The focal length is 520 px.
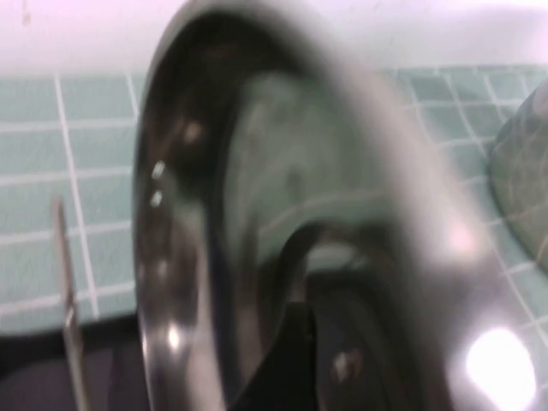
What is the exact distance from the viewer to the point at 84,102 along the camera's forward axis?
0.413m

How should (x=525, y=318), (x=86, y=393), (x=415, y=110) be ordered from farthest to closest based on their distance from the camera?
1. (x=415, y=110)
2. (x=525, y=318)
3. (x=86, y=393)

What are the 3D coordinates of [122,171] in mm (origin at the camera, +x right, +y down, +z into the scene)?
(-111, -30, 385)

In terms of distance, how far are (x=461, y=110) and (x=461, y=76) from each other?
0.055m

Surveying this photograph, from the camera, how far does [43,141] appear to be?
0.383m

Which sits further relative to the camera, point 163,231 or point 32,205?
point 32,205

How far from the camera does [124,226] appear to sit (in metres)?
0.358

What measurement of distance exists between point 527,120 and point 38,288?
14.71 inches

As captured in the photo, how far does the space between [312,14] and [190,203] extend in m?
0.263

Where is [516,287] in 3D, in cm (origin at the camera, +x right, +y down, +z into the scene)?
(19.2, 5.8, 40.7)

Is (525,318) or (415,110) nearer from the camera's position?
(525,318)

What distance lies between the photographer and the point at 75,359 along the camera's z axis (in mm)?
300

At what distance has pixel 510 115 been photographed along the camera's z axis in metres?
0.542

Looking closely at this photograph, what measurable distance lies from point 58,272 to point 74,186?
0.226 feet

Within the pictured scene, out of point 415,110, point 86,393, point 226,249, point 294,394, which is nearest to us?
point 294,394

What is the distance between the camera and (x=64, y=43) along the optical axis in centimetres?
40.4

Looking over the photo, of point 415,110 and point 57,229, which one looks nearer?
point 57,229

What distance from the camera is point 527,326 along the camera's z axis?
38.8 centimetres

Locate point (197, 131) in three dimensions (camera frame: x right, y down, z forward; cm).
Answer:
(-3.1, -3.5, 22.0)

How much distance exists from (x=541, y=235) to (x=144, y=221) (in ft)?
1.023

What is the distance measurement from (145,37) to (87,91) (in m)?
0.064

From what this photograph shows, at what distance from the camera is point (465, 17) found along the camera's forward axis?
0.499 metres

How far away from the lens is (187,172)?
0.769ft
